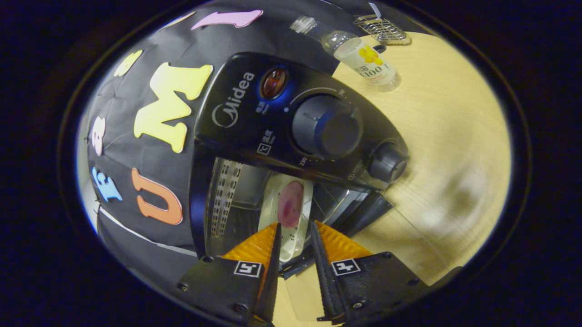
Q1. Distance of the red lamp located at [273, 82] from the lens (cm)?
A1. Around 5.5 cm.

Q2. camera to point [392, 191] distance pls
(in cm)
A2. Around 14.2 cm.

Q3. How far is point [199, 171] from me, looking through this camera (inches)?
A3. Around 2.7 in.

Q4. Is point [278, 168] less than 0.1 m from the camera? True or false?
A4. True.

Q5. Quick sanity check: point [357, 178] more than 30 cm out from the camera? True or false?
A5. False.

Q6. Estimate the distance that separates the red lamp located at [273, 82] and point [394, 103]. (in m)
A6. Around 0.203 m.

